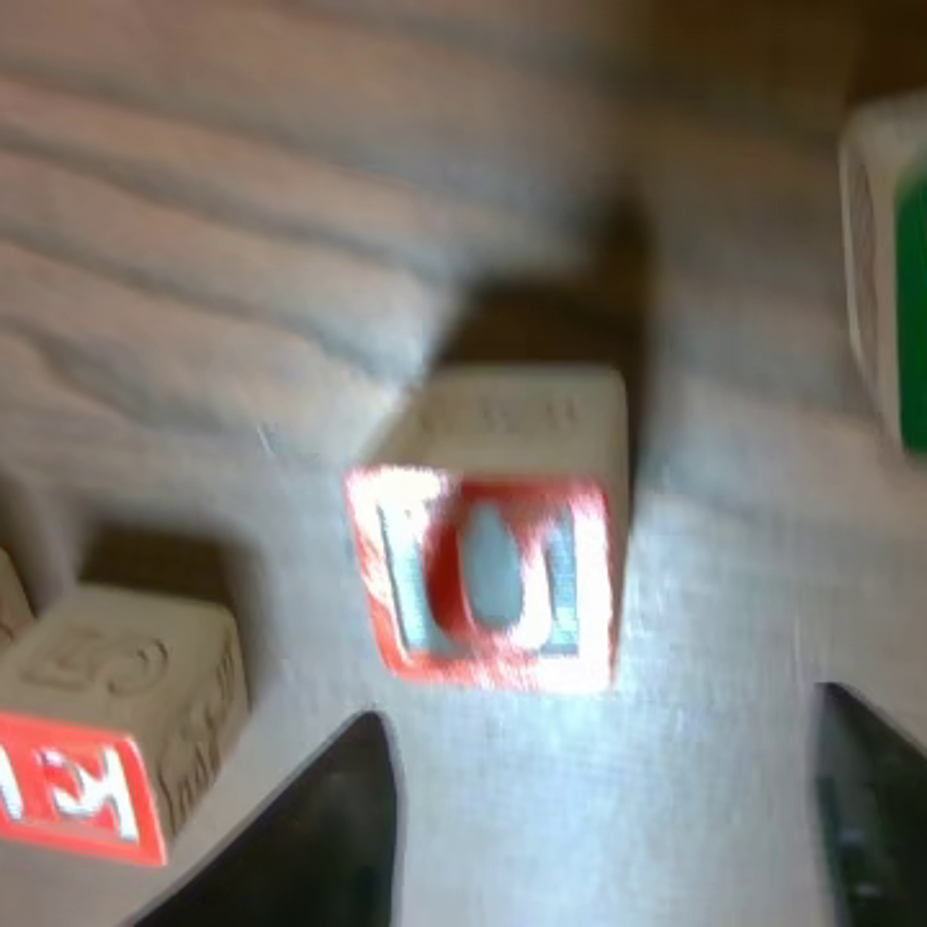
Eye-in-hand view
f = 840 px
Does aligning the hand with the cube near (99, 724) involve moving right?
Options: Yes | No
No
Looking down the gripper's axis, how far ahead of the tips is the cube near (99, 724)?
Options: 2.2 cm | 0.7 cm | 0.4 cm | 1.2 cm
2.2 cm
